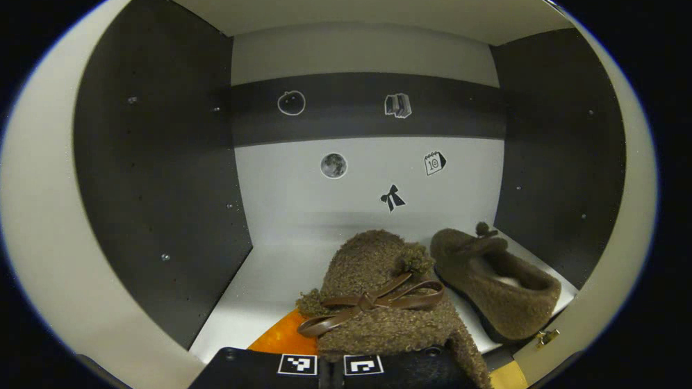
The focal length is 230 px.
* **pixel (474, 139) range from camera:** 362 millimetres.
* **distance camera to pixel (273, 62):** 290 millimetres.
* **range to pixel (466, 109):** 343 millimetres.
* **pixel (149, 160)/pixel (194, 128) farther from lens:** Pixel (194, 128).
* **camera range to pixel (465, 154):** 370 millimetres.
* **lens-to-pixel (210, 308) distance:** 207 millimetres.
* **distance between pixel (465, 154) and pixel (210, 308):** 495 millimetres.
